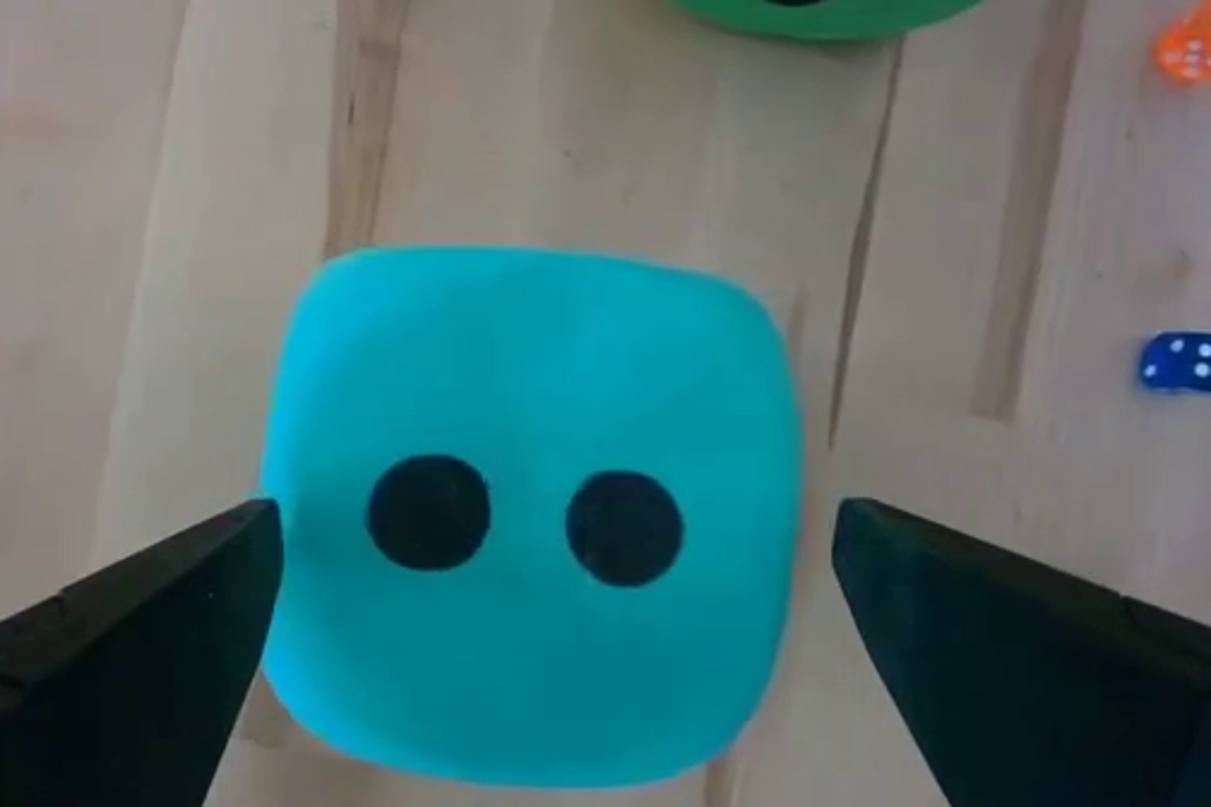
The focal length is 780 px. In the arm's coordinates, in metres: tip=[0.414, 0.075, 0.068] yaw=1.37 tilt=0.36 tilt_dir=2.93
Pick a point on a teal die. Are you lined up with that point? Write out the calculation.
Teal die: at (529, 481)
Spot straight below the gripper: (560, 520)
Offset right in the image ≈ -0.004 m
Offset up in the image ≈ 0.005 m
Image right, in the arm's axes = (cos(yaw), sin(yaw)) = (cos(1.37), sin(1.37)) = (0.199, 0.980)
Image up, in the arm's axes = (-sin(yaw), cos(yaw)) = (-0.980, 0.199)
Move = offset right × image right + offset up × image up = -0.004 × (0.199, 0.980) + 0.005 × (-0.980, 0.199) = (-0.006, -0.003) m
Goal = tip + move = (0.414, 0.075) + (-0.006, -0.003) = (0.408, 0.072) m
Distance to move = √((-0.006)² + (-0.003)²) = 0.007 m
Lined up (within 0.02 m)? 0.007 < 0.02, so yes
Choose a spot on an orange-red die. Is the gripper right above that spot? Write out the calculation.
Orange-red die: at (1202, 49)
Spot straight below the gripper: (560, 520)
Offset right in the image ≈ 0.162 m
Offset up in the image ≈ 0.101 m
Image right, in the arm's axes = (cos(yaw), sin(yaw)) = (cos(1.37), sin(1.37)) = (0.199, 0.980)
Image up, in the arm's axes = (-sin(yaw), cos(yaw)) = (-0.980, 0.199)
Move = offset right × image right + offset up × image up = 0.162 × (0.199, 0.980) + 0.101 × (-0.980, 0.199) = (-0.067, 0.179) m
Goal = tip + move = (0.414, 0.075) + (-0.067, 0.179) = (0.347, 0.254) m
Distance to move = √((-0.067)² + 0.179²) = 0.191 m
Lined up (within 0.02 m)? 0.191 ≥ 0.02, so no
